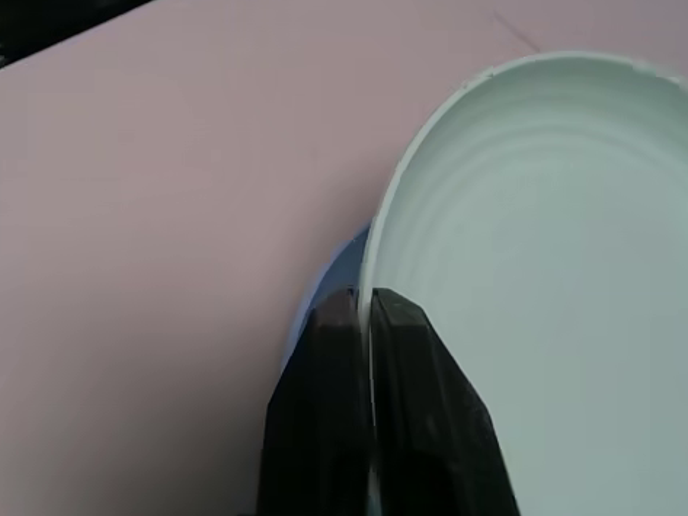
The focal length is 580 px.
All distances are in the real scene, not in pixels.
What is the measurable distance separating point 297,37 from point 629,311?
0.675 feet

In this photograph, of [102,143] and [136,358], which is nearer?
[136,358]

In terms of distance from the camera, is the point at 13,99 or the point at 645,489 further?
the point at 13,99

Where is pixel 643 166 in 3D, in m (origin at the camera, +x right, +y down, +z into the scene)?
(0.096, -0.030, 0.188)

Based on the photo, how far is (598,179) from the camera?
184 millimetres

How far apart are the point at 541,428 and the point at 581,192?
0.074 meters

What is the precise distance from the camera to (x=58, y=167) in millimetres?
203

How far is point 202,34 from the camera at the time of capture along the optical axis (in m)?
0.267

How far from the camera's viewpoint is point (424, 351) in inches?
3.75

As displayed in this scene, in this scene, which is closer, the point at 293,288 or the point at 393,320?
the point at 393,320

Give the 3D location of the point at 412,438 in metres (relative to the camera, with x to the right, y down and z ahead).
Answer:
(0.009, 0.025, 0.080)

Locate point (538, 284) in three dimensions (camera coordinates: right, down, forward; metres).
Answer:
(0.057, 0.008, 0.171)

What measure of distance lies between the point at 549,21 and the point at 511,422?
0.336m

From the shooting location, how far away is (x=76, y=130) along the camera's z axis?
8.45 inches

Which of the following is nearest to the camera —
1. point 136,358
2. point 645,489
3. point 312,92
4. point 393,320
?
point 393,320

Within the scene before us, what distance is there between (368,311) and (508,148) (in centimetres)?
8.5

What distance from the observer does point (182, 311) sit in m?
0.193

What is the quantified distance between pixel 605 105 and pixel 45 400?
193 mm

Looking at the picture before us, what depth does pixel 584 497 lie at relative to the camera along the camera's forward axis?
152 millimetres

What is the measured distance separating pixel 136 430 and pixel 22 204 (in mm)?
90

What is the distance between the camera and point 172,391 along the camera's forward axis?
17.9 centimetres

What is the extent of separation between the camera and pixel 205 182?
0.735 ft

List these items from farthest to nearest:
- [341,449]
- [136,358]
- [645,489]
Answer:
[136,358]
[645,489]
[341,449]
